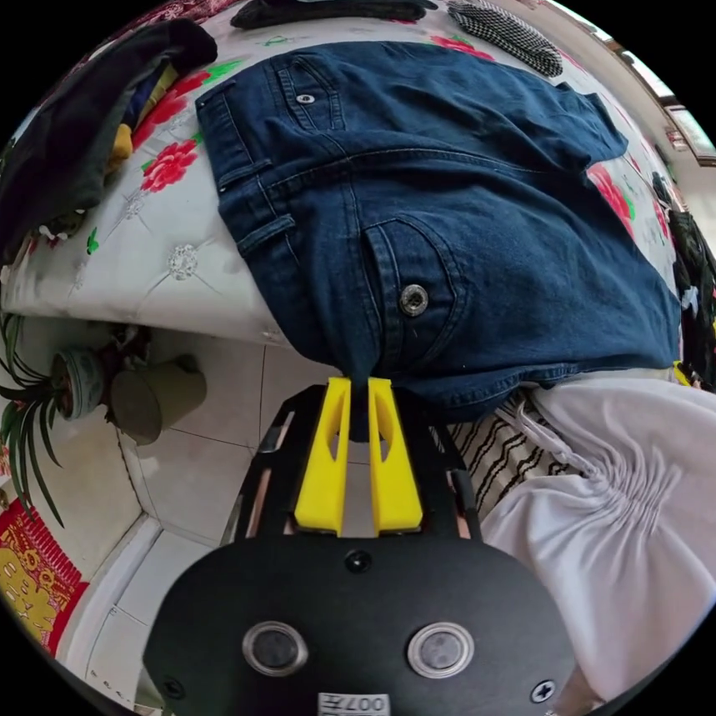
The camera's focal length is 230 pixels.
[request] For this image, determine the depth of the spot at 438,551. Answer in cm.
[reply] 4.3 centimetres.
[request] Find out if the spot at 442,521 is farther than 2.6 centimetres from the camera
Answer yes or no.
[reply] Yes.
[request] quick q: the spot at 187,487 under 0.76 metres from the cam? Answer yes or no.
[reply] No.
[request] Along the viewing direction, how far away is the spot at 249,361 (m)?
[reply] 1.155 metres.
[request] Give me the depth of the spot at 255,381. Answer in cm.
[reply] 117.3 centimetres.
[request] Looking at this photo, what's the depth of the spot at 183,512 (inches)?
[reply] 50.9 inches.
